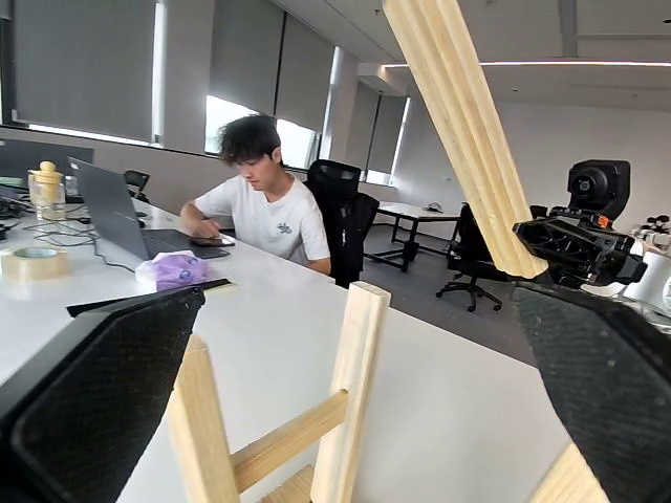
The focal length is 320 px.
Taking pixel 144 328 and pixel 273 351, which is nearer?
pixel 144 328

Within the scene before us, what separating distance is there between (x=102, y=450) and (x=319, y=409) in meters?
0.220

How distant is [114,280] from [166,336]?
789 mm

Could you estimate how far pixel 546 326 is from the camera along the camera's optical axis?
0.077 m

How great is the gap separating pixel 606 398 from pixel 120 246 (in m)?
1.069

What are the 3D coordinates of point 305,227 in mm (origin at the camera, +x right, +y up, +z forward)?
(-157, 173, 1232)

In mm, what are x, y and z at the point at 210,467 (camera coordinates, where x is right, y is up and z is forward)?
(-78, -113, 183)

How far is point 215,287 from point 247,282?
0.287ft

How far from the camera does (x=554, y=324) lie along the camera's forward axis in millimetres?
74

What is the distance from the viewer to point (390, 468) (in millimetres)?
376

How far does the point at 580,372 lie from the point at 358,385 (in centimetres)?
24.1

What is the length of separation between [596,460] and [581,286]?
0.288 metres

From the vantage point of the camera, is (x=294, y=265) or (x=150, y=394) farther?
(x=294, y=265)

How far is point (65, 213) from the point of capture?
1.029 m

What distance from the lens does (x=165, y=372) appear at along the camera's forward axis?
0.251ft

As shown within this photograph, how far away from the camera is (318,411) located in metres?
0.258

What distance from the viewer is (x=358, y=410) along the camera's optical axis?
0.289m

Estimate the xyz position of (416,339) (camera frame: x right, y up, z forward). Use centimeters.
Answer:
(15.7, -14.9, 70.7)

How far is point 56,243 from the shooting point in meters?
0.840

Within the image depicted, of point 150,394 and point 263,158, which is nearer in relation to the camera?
point 150,394

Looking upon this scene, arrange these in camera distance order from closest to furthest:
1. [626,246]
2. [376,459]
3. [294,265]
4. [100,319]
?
[100,319]
[626,246]
[376,459]
[294,265]

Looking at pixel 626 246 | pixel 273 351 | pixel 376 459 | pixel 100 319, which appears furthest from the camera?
pixel 273 351

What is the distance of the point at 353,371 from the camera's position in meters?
0.289
